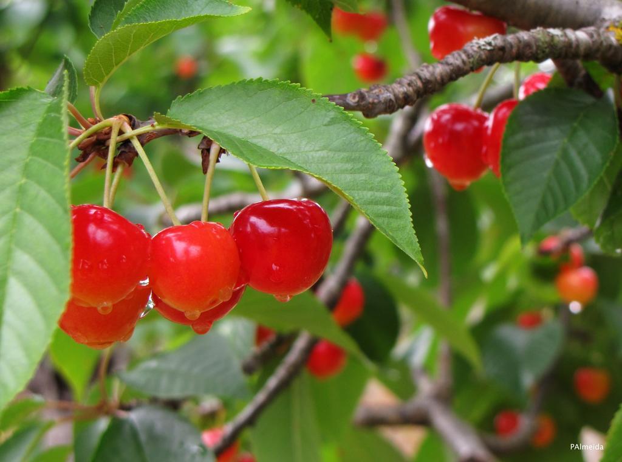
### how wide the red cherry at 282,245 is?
2.1 cm

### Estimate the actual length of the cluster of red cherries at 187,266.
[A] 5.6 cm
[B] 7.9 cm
A

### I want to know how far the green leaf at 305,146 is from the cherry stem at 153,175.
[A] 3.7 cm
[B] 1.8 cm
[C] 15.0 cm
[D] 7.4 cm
A

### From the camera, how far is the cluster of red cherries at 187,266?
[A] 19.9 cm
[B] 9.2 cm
A

